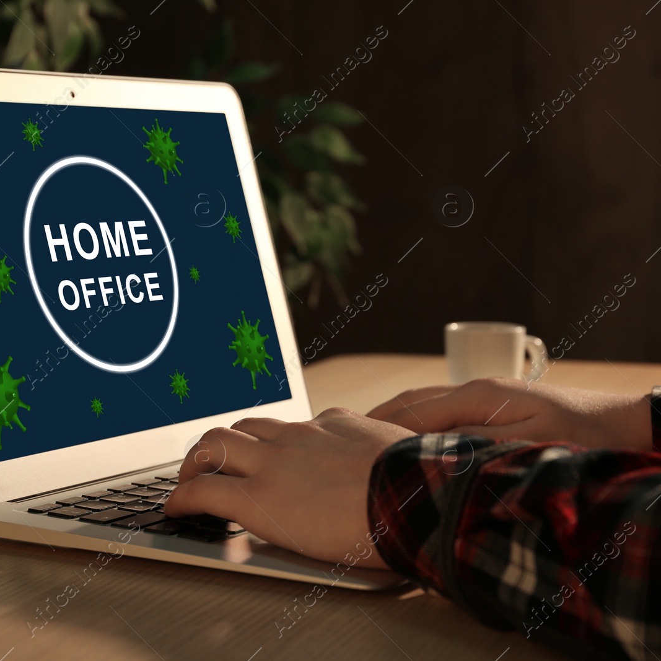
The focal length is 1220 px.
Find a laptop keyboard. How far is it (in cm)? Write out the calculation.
Pixel: (138, 512)
Edge pixels: (31, 507), (243, 529)
Apparent span = √((243 - 31)² + (529 - 507)²) = 213 px
Physical span ≈ 10.1 cm
Distance from the camera = focal length · physical span / apparent span = 1220 · 10.1 / 213 = 57.8 cm
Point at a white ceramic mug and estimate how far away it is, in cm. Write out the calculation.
Pixel: (492, 351)
Edge pixels: (446, 347), (548, 356)
Apparent span = √((548 - 446)² + (356 - 347)²) = 102 px
Physical span ≈ 8.0 cm
Distance from the camera = focal length · physical span / apparent span = 1220 · 8.0 / 102 = 95.7 cm
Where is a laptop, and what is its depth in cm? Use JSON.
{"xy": [84, 298], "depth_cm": 65.4}
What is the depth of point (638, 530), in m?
0.47
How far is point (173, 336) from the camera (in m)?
0.69
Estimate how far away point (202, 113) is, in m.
0.76
